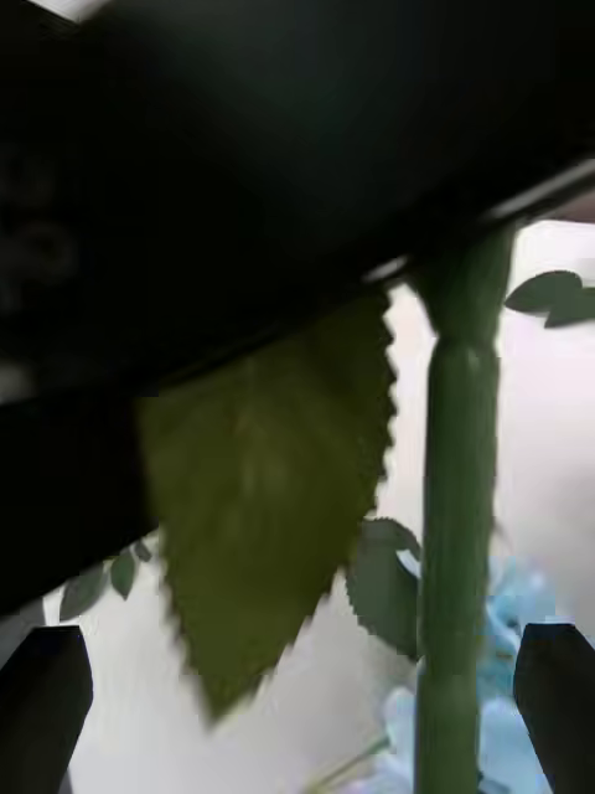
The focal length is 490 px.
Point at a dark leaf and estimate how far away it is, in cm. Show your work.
Location: (81, 593)
Opposite edges: (59, 608), (106, 577)
Size in pixels = √((106 − 59)² + (608 − 577)²) = 56 px
Physical size ≈ 6.1 cm
Distance from the camera = focal length × physical size / size in pixels = 490 × 6.1 / 56 = 53.4 cm
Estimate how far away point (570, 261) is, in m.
0.495
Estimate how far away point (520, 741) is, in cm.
22.0
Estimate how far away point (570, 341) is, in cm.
43.4
